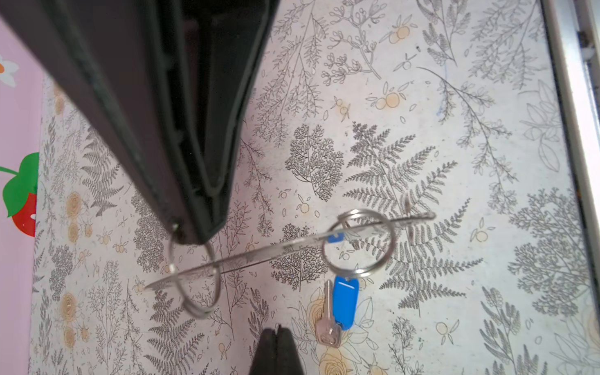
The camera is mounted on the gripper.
By my estimate, the mat seen at (449, 140) is 235 millimeters from the camera.
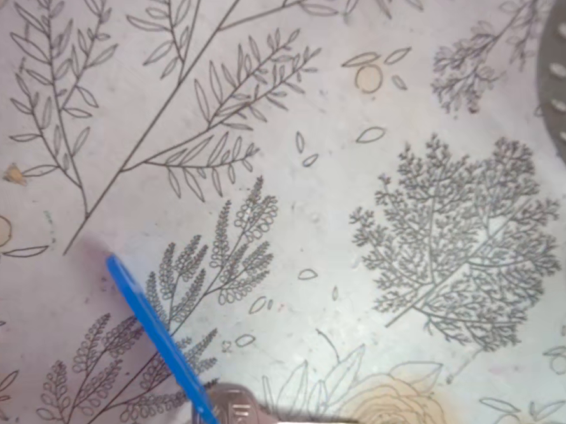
By my estimate, the bright blue oblong plastic tag seen at (156, 339) is 110 millimeters from the camera.
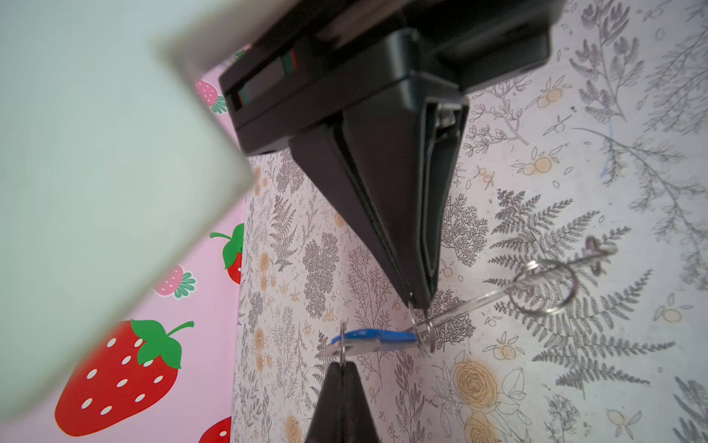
By my estimate, the long silver metal strip seen at (478, 301) is 233 millimeters from the camera.
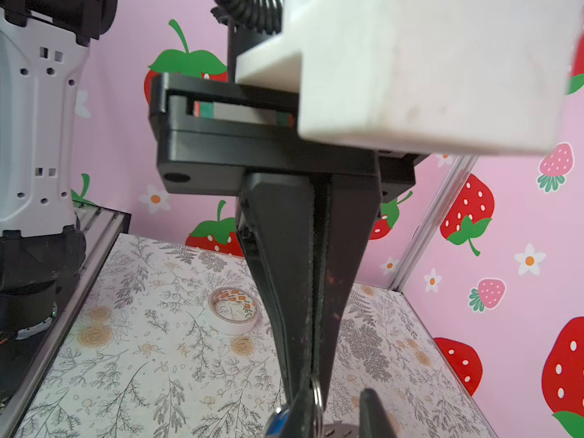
By my estimate, the tape roll seen at (237, 328) is 558 millimeters from the camera.
